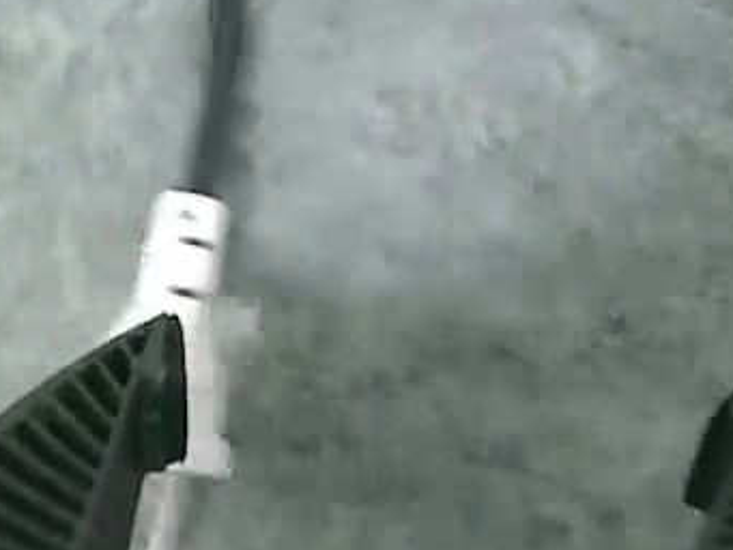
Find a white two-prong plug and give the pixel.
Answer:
(185, 325)

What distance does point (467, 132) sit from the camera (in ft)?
0.511

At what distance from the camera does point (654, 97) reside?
0.517 feet

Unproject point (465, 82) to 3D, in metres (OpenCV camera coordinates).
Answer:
(0.016, -0.031, 0.157)

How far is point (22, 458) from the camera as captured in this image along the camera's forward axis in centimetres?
9.9

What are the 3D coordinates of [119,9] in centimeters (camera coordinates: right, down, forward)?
(-4.1, -4.4, 15.7)

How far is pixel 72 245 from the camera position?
0.494 ft

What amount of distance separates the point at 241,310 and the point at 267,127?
1.17 inches

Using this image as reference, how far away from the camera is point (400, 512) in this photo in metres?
0.147

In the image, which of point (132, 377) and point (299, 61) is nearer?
point (132, 377)

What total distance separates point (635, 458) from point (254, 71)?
83 millimetres

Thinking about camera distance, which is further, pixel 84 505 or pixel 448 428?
pixel 448 428

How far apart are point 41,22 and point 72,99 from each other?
15 mm

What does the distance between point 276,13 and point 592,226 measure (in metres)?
0.061

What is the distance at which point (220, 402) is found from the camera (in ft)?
0.486

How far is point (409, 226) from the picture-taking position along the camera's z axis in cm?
15.3

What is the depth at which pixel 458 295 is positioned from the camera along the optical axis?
0.499 feet
